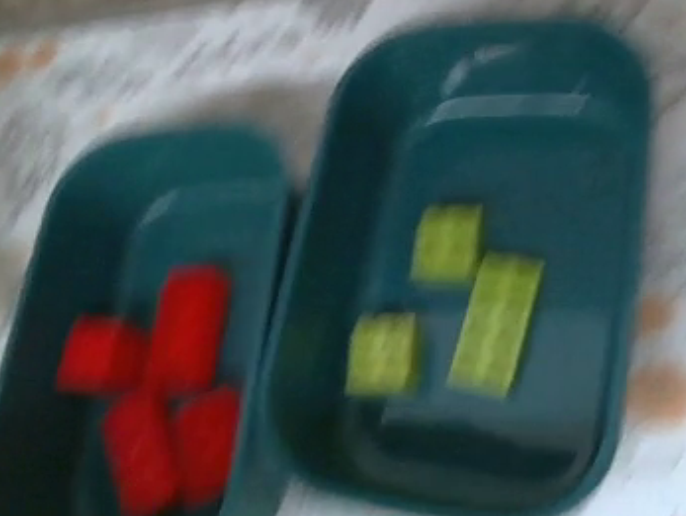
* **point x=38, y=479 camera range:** 444 millimetres
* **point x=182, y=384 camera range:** 439 millimetres
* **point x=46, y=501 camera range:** 443 millimetres
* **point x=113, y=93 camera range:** 587 millimetres
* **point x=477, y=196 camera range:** 421 millimetres
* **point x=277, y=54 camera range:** 530 millimetres
